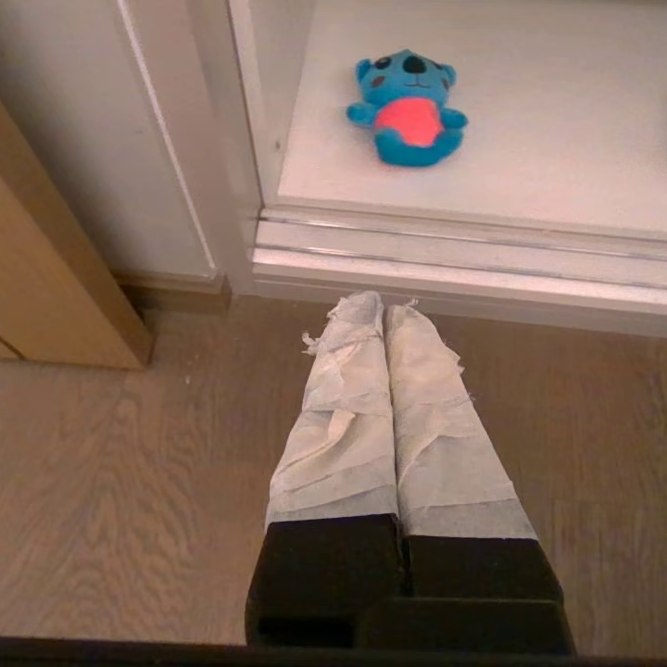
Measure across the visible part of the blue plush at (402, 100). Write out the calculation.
Real size ≈ 15.3 cm
Edges: (392, 54), (418, 165)
Size in pixels = √((418 − 392)² + (165 − 54)²) = 114 px
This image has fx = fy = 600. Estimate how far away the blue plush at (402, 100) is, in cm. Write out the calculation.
Depth = focal length × real size / size in pixels = 600 × 15.3 / 114 = 80.5 cm
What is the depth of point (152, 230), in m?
0.68
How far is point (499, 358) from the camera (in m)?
0.79
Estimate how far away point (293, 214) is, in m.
0.79
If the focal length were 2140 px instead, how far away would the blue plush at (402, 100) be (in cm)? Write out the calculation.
Depth = focal length × real size / size in pixels = 2140 × 15.3 / 114 = 287.2 cm
